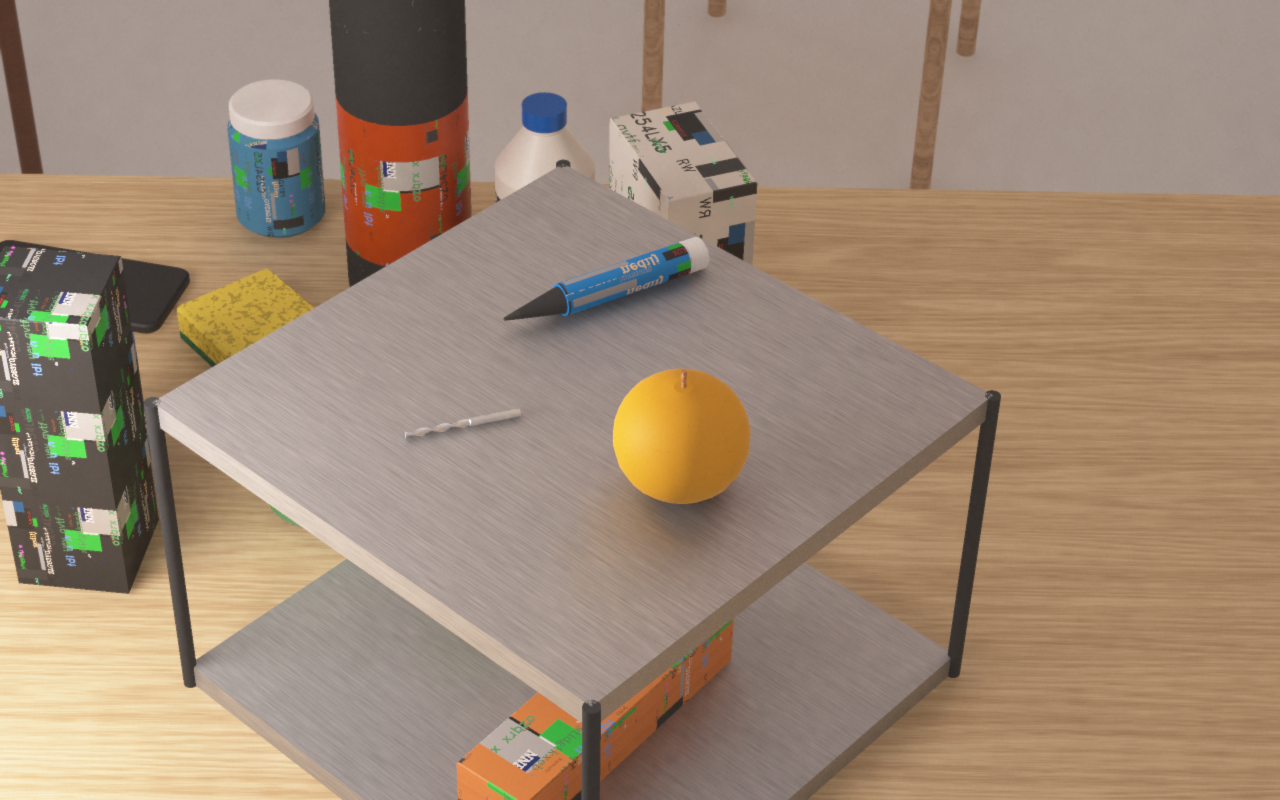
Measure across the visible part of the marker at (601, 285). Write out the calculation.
True span ≈ 12.5 cm
Edge pixels: (504, 319), (707, 249)
Apparent span = √((707 − 504)² + (319 − 249)²) = 215 px
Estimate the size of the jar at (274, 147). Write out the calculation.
True span ≈ 11.1 cm
Edge pixels: (268, 80), (284, 237)
Apparent span = √((284 − 268)² + (237 − 80)²) = 158 px
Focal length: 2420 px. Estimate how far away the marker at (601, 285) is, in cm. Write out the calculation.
Depth = focal length × true span / apparent span = 2420 × 12.5 / 215 = 140.7 cm
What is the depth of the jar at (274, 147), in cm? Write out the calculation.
Depth = focal length × true span / apparent span = 2420 × 11.1 / 158 = 170.0 cm
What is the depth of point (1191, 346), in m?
1.666
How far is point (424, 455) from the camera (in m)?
1.239
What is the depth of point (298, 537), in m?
1.499
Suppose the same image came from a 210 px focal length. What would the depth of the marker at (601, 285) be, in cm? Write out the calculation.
Depth = focal length × true span / apparent span = 210 × 12.5 / 215 = 12.2 cm
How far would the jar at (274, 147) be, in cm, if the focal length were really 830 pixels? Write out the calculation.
Depth = focal length × true span / apparent span = 830 × 11.1 / 158 = 58.3 cm
